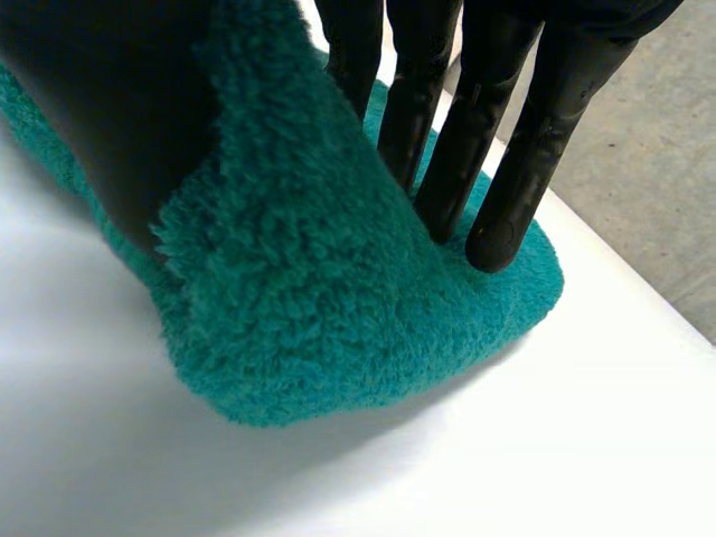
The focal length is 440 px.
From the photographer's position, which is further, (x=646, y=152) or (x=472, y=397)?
(x=646, y=152)

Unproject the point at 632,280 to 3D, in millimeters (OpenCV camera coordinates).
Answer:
(330, 18, 519)

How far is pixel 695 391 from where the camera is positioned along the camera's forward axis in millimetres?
324

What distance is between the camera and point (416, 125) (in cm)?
14.2

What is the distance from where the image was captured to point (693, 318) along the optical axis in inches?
21.13

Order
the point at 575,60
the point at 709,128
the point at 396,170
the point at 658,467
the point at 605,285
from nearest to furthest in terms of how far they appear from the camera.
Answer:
the point at 575,60, the point at 396,170, the point at 658,467, the point at 605,285, the point at 709,128

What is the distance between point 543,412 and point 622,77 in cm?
63.7

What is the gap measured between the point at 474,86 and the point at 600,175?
613mm

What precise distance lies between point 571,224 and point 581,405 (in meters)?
0.41

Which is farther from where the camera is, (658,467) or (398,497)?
(658,467)

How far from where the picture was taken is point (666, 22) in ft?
1.95

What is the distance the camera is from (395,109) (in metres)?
0.14

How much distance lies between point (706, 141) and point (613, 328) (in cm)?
39.5

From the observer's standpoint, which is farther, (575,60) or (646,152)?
(646,152)

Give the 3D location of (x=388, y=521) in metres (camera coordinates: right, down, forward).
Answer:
(0.008, 0.061, 0.104)

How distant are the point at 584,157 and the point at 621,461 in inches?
22.86

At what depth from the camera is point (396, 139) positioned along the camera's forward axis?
14.4cm

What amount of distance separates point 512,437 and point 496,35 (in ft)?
0.42

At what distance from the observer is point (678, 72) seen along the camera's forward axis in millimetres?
576

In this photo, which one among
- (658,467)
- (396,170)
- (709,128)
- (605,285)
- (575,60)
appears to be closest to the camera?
(575,60)

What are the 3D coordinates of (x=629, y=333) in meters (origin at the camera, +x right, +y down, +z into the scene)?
(0.208, 0.052, 0.331)

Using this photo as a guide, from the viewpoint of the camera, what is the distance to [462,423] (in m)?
0.15

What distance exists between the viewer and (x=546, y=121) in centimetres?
11.2
